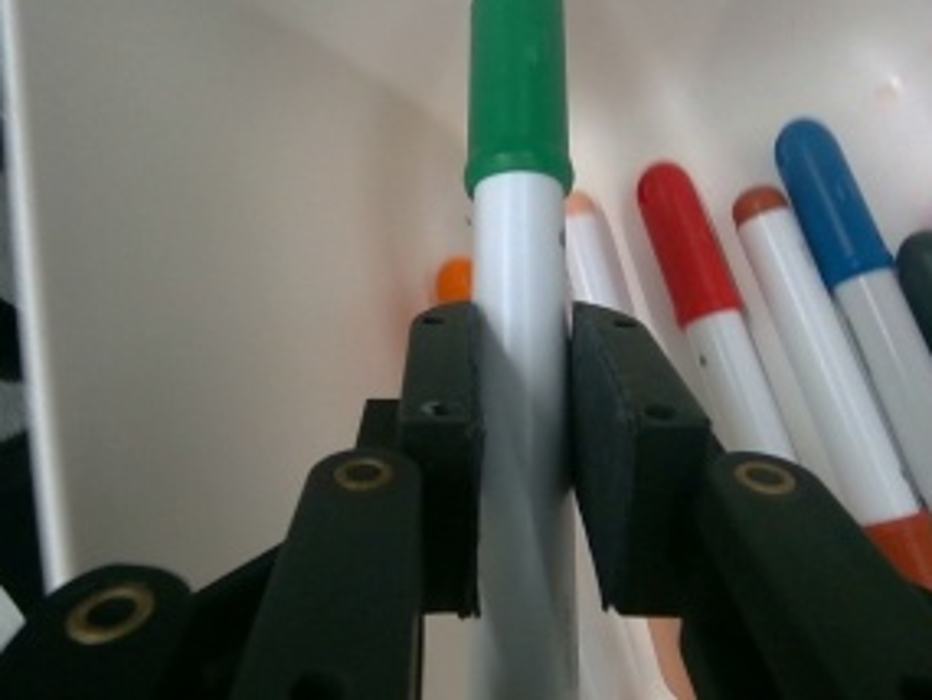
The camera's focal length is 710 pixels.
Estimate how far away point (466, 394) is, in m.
0.078
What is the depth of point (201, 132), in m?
0.122
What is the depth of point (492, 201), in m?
0.112
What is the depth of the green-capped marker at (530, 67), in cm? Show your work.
Physical size ≈ 1.6 cm
Edges: (472, 67), (564, 67)
Size in the image = 564 - 472 = 92 px
Depth = focal length × physical size / size in the image = 710 × 1.6 / 92 = 12.3 cm
